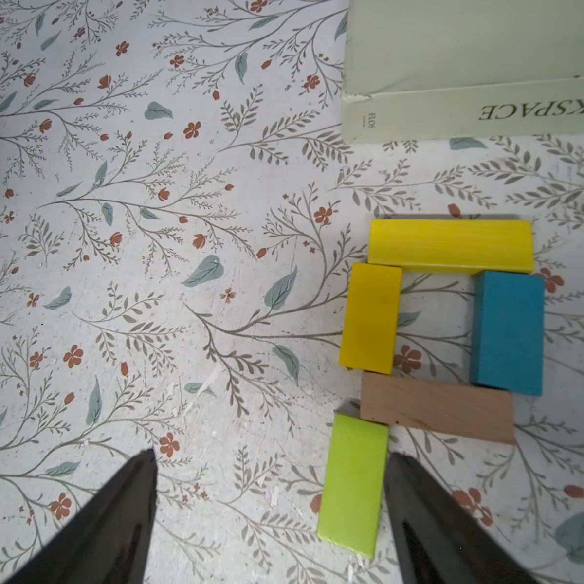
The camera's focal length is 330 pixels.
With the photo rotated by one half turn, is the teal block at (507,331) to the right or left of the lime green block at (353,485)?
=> left
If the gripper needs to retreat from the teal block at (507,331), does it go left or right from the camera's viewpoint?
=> left
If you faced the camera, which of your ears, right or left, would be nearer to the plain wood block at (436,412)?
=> left
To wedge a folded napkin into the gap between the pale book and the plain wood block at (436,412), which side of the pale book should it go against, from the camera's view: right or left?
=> left
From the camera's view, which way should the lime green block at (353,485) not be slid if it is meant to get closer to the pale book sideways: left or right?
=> left
